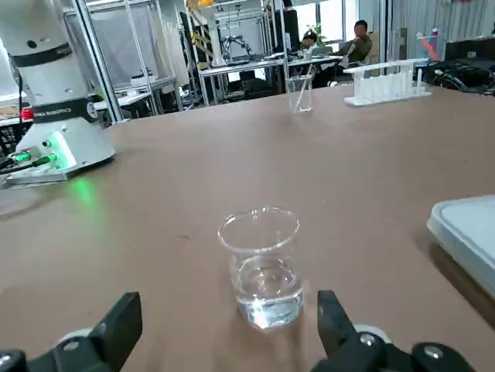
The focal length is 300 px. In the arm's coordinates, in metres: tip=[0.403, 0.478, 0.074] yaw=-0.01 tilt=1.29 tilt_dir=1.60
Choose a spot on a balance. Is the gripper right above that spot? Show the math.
Balance: pixel (468, 233)
Spot straight below the gripper: below the image
Gap right in the image ≈ 0.172 m
Gap up in the image ≈ 0.072 m
Image right, in the arm's axes = (cos(yaw), sin(yaw)) = (cos(-0.01), sin(-0.01)) = (1.000, -0.010)
Image up, in the arm's axes = (-sin(yaw), cos(yaw)) = (0.010, 1.000)
Move = gap right × image right + gap up × image up = 0.172 × (1.000, -0.010) + 0.072 × (0.010, 1.000) = (0.173, 0.070) m
New position = tip + move = (0.403, 0.478) + (0.173, 0.070) = (0.576, 0.548) m
Length of the move = √(0.173² + 0.070²) = 0.187 m
Lined up (within 0.02 m)? 0.187 ≥ 0.02, so no
